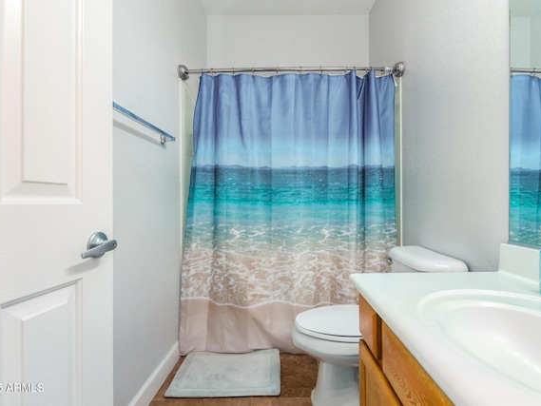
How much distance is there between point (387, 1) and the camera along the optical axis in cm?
180

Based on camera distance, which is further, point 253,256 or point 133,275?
point 253,256

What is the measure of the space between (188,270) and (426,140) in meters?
1.59

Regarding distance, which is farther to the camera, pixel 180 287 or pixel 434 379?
pixel 180 287

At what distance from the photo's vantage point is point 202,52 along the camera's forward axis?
212cm

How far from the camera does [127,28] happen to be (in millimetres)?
1143

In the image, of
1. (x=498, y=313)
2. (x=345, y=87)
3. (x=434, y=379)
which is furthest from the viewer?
(x=345, y=87)

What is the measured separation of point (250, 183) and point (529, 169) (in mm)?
1323

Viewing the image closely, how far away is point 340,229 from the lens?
5.57 feet

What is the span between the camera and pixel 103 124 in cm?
72

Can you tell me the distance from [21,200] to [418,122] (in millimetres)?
1629

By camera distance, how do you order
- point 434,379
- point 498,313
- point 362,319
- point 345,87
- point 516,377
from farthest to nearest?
point 345,87
point 362,319
point 498,313
point 516,377
point 434,379

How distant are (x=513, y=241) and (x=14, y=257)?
1.29m

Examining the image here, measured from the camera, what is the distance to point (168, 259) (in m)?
1.59

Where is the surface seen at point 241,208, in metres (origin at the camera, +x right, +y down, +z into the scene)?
(-0.19, 0.04, 1.73)

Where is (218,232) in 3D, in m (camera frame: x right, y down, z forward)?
(-0.34, 0.19, 1.75)

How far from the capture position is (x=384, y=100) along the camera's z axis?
5.45ft

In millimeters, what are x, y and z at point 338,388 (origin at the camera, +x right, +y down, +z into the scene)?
(307, 822, 1165)

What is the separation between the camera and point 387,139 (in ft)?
5.44

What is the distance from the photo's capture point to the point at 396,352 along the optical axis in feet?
1.82

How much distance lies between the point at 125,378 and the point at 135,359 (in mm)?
88

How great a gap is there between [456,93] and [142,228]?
1.52 metres

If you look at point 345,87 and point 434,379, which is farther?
point 345,87
